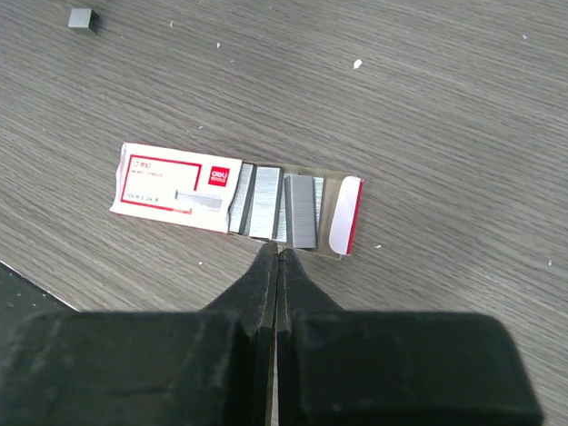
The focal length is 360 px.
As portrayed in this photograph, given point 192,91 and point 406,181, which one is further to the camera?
point 192,91

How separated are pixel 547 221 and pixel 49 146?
274mm

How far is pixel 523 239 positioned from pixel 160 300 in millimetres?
183

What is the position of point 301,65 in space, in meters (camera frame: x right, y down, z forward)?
(0.009, -0.080, 0.193)

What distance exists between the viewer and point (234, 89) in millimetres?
198

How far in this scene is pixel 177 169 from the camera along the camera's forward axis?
0.607 feet

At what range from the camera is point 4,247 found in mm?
212

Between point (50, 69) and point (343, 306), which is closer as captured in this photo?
point (343, 306)

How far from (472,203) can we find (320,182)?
73mm

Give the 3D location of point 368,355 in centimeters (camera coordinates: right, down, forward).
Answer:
(0.8, 1.3, 3.2)

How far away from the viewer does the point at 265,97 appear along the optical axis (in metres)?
0.19

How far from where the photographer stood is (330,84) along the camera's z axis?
0.19 m

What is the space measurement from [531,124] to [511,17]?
5.7 centimetres

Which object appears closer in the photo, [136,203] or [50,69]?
[136,203]

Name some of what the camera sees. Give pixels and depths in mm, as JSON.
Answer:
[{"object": "opened red-and-white box", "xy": [170, 188], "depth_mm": 184}]

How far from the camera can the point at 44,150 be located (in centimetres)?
21.6

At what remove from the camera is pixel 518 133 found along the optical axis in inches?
6.67

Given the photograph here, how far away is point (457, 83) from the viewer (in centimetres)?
17.7
